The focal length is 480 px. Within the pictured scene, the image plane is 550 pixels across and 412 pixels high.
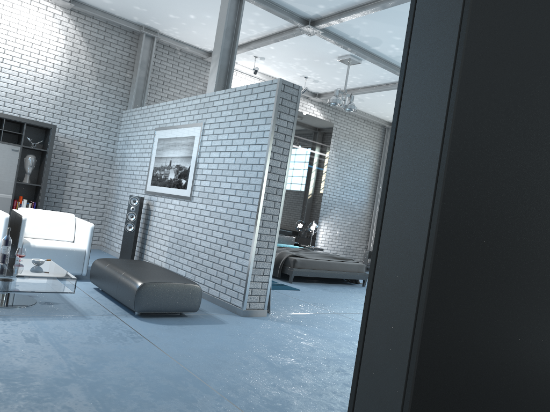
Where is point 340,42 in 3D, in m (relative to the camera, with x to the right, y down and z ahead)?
(1.02, -2.54, 7.41)

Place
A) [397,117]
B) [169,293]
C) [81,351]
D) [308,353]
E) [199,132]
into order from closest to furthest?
[397,117] → [81,351] → [308,353] → [169,293] → [199,132]

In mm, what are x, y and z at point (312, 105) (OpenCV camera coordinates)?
(891, -2358, 11212)

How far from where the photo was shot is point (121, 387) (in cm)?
266

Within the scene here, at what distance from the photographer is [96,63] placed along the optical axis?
8.14 meters

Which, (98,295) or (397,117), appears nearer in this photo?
(397,117)

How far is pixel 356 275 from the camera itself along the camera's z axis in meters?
8.89

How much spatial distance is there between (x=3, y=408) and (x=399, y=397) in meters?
2.36

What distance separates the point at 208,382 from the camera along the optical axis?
2.93m

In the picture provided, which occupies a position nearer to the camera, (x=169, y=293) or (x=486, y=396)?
(x=486, y=396)

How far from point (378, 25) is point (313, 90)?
13.0 ft

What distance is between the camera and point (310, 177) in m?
11.1

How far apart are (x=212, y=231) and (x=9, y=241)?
213cm

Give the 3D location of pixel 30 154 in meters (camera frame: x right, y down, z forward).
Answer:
(-3.71, -0.79, 7.23)

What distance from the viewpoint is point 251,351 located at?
3.74 meters

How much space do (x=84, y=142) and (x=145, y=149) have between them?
140cm

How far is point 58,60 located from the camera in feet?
25.5

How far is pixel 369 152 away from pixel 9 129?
8432 mm

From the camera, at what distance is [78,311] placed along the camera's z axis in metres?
4.08

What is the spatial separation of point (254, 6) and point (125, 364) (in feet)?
17.9

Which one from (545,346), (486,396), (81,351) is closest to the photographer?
(486,396)

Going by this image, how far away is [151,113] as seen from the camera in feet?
24.5
